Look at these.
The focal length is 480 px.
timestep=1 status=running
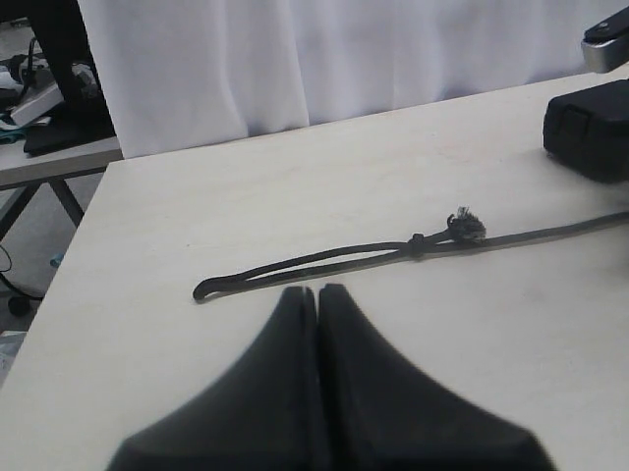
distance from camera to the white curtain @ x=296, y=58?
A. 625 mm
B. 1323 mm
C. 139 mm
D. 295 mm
A

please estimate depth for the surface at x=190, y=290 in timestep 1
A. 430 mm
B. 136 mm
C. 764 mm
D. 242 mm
A

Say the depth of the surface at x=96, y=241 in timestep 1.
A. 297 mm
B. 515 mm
B

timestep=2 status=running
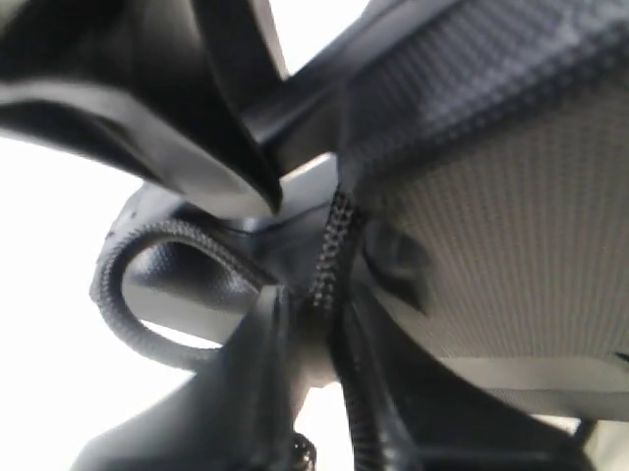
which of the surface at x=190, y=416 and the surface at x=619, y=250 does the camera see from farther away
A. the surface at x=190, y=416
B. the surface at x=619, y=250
B

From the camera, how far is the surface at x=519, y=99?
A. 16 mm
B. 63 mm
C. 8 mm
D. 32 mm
B

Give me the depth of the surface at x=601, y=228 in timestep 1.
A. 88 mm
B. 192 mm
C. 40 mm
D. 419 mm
D

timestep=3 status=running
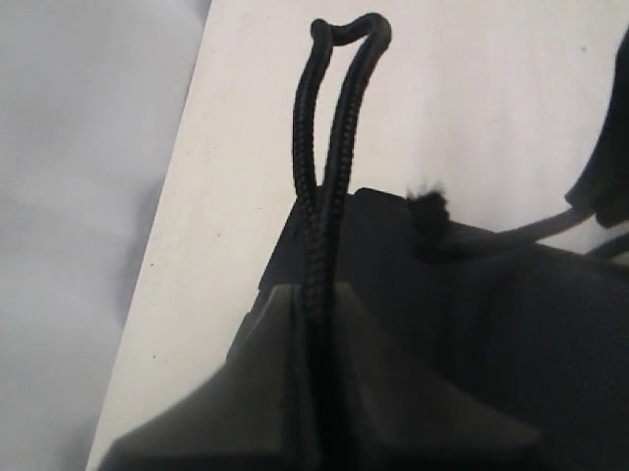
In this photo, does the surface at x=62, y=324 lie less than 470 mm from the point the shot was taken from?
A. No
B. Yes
B

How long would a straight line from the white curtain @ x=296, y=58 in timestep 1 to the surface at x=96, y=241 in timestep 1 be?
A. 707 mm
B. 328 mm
B

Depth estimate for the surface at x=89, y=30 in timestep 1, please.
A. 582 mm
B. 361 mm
A

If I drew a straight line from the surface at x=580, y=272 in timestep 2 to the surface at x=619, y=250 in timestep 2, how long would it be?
12 mm

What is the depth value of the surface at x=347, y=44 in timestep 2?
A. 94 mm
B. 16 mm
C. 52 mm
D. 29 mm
A

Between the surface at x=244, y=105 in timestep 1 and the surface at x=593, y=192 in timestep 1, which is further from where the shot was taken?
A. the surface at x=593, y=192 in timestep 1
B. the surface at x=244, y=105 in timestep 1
B

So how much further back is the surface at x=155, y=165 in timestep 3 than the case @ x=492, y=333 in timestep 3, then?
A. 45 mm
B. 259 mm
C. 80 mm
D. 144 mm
B

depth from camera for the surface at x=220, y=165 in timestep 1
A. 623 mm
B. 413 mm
A

